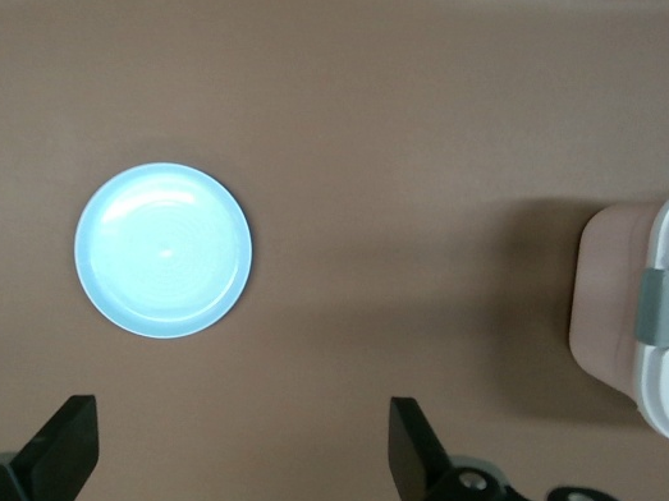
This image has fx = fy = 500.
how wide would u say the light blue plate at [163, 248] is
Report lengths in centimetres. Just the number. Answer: 18.4
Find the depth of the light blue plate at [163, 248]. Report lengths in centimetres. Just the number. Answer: 53.5
